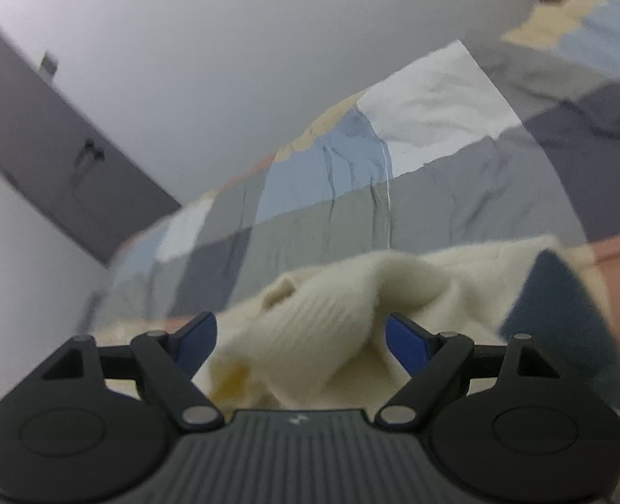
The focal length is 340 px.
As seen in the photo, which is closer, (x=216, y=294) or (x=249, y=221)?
(x=216, y=294)

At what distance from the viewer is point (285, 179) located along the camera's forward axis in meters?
0.560

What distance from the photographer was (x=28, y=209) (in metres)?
1.520

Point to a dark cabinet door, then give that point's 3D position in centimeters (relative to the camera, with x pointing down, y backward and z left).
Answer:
(44, 160), at (-47.0, -131.9, 139.1)

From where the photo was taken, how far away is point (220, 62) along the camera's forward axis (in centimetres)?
95.2

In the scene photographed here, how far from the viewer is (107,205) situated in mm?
1527

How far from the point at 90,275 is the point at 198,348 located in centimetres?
217.2

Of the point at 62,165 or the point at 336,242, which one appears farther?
the point at 62,165

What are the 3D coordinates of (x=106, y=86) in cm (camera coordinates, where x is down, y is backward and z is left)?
(-64.0, -102.6, 79.3)

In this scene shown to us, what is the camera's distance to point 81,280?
1742mm

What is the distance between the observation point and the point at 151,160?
129.8cm

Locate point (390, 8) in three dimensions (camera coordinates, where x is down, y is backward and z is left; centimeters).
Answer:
(-68.9, -75.9, -23.3)

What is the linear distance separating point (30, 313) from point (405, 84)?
6.808ft

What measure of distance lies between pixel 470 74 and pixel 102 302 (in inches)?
41.34

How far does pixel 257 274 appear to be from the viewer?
439 millimetres

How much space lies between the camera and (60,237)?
167.6 cm

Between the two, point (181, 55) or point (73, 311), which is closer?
point (181, 55)

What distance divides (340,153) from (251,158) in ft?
2.719
